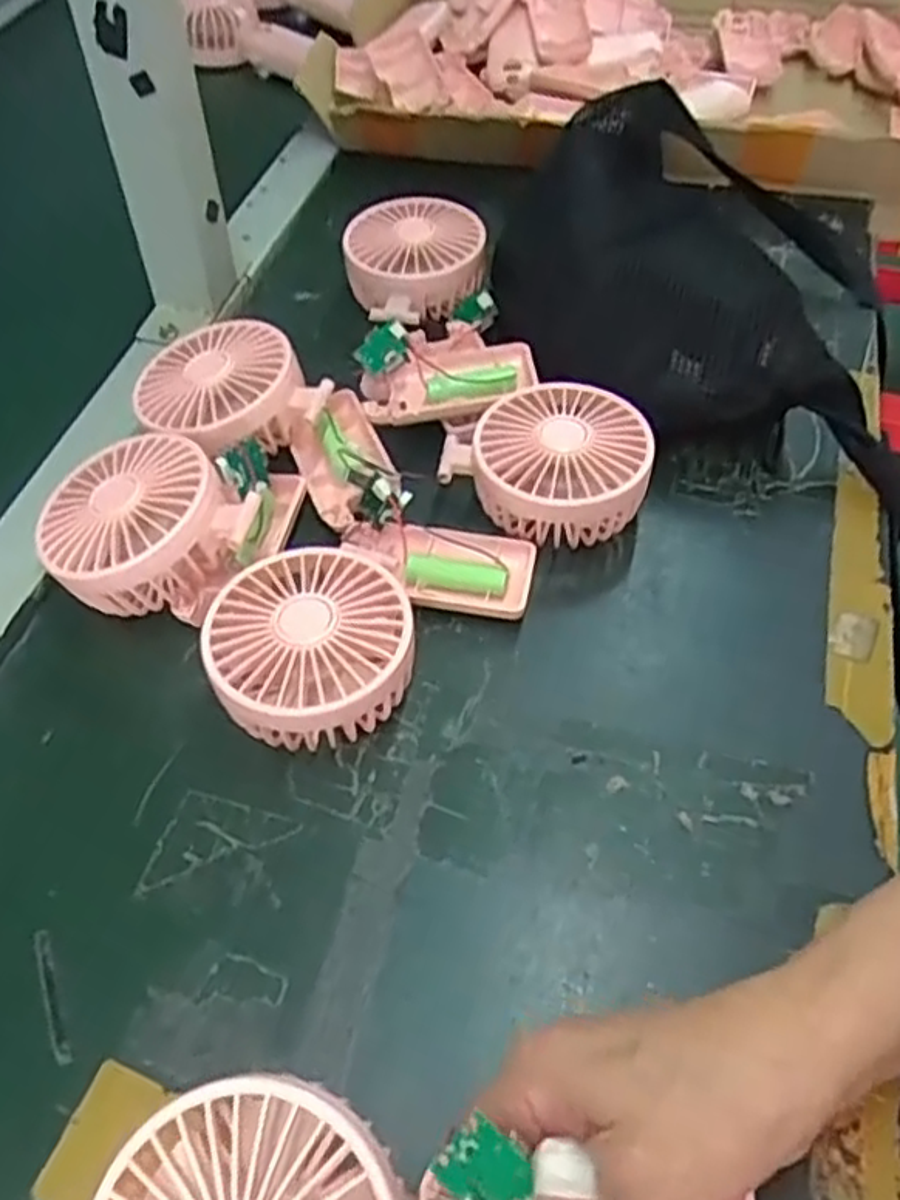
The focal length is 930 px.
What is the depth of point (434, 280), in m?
0.522
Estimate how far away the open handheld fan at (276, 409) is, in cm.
48.6
